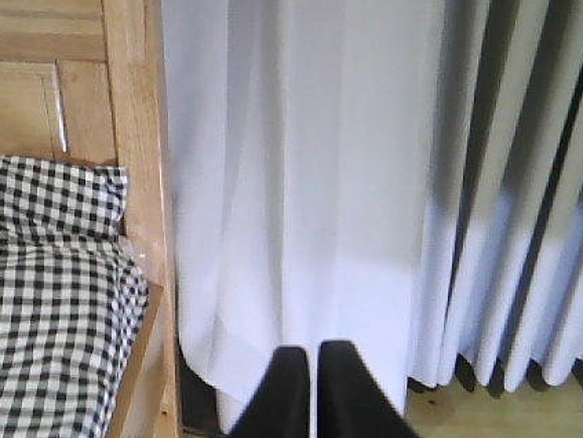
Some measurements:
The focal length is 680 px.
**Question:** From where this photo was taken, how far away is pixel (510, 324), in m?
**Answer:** Approx. 1.387 meters.

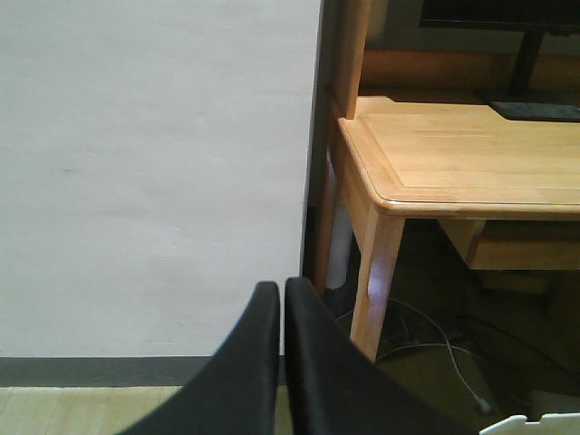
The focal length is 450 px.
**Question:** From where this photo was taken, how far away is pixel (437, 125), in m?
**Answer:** Approx. 0.807 meters.

